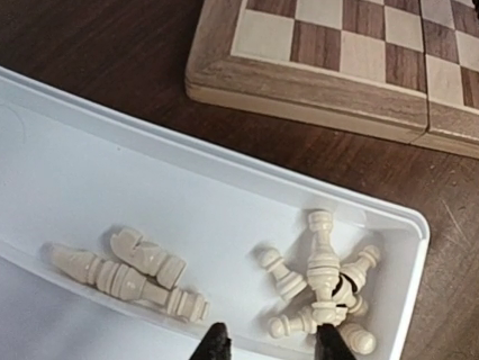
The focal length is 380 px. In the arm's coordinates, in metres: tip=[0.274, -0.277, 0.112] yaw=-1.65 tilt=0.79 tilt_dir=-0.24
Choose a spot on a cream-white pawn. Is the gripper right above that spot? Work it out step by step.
Cream-white pawn: pixel (290, 284)
Where the gripper would land: (242, 311)
Offset right in the image ≈ 0.023 m
Offset up in the image ≈ 0.015 m
Image right, in the arm's axes = (cos(yaw), sin(yaw)) = (cos(-1.65), sin(-1.65)) = (-0.079, -0.997)
Image up, in the arm's axes = (-sin(yaw), cos(yaw)) = (0.997, -0.079)
Move = offset right × image right + offset up × image up = 0.023 × (-0.079, -0.997) + 0.015 × (0.997, -0.079) = (0.013, -0.024) m
Target = tip + move = (0.274, -0.277) + (0.013, -0.024) = (0.287, -0.301) m
Distance to move = √(0.013² + (-0.024)²) = 0.027 m
Lined up (within 0.02 m)? 0.027 ≥ 0.02, so no
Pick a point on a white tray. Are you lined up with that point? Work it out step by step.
White tray: pixel (20, 165)
Where the gripper would land: (242, 311)
Offset right in the image ≈ -0.131 m
Offset up in the image ≈ 0.069 m
Image right, in the arm's axes = (cos(yaw), sin(yaw)) = (cos(-1.65), sin(-1.65)) = (-0.079, -0.997)
Image up, in the arm's axes = (-sin(yaw), cos(yaw)) = (0.997, -0.079)
Move = offset right × image right + offset up × image up = -0.131 × (-0.079, -0.997) + 0.069 × (0.997, -0.079) = (0.079, 0.125) m
Target = tip + move = (0.274, -0.277) + (0.079, 0.125) = (0.353, -0.152) m
Distance to move = √(0.079² + 0.125²) = 0.148 m
Lined up (within 0.02 m)? 0.148 ≥ 0.02, so no
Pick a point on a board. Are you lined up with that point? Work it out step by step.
Board: pixel (339, 23)
Where the gripper would land: (242, 311)
Offset right in the image ≈ 0.051 m
Offset up in the image ≈ 0.166 m
Image right, in the arm's axes = (cos(yaw), sin(yaw)) = (cos(-1.65), sin(-1.65)) = (-0.079, -0.997)
Image up, in the arm's axes = (-sin(yaw), cos(yaw)) = (0.997, -0.079)
Move = offset right × image right + offset up × image up = 0.051 × (-0.079, -0.997) + 0.166 × (0.997, -0.079) = (0.161, -0.064) m
Target = tip + move = (0.274, -0.277) + (0.161, -0.064) = (0.435, -0.341) m
Distance to move = √(0.161² + (-0.064)²) = 0.173 m
Lined up (within 0.02 m)? 0.173 ≥ 0.02, so no
